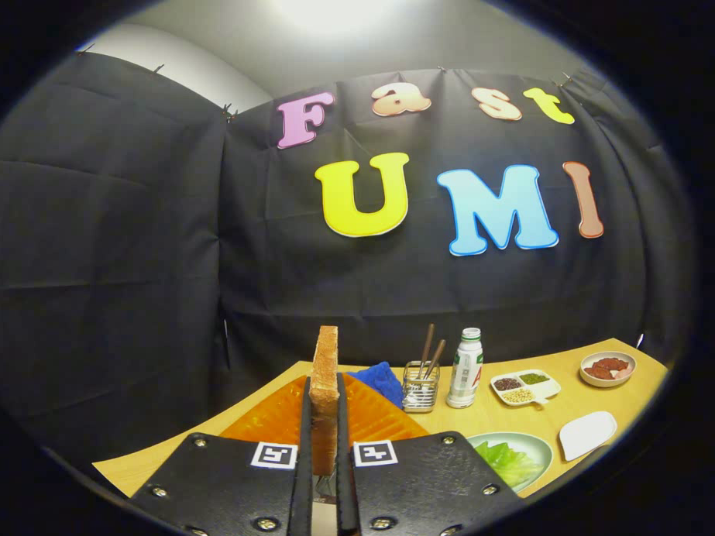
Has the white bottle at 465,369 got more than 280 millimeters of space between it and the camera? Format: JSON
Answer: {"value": true}
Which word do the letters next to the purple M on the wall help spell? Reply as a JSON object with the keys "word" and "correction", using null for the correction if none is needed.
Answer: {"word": "UMI", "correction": "The M is blue, not purple."}
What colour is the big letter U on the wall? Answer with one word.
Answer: Yellow
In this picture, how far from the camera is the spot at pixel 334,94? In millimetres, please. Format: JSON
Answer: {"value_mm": 831}
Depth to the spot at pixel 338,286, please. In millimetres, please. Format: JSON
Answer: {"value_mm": 793}
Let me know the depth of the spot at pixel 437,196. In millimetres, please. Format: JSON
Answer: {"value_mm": 722}
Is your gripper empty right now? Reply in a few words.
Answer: No, it's holding something.
